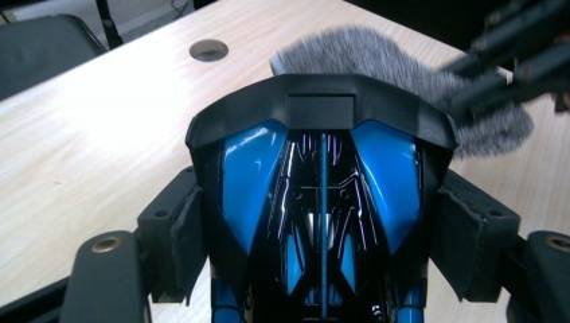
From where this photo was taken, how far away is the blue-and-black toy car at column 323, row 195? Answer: 7.4cm
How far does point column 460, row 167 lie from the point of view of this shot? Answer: 29.8cm
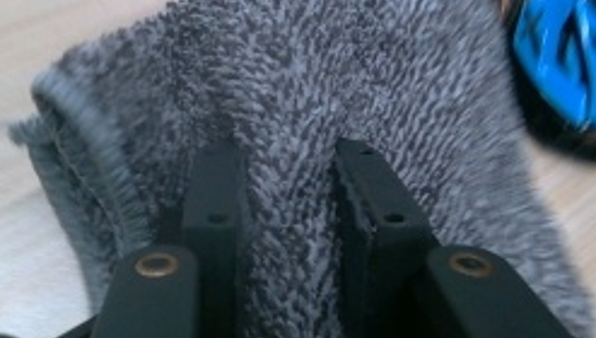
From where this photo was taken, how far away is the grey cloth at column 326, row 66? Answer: 8.8cm
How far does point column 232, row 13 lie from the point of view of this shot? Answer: 8.5cm
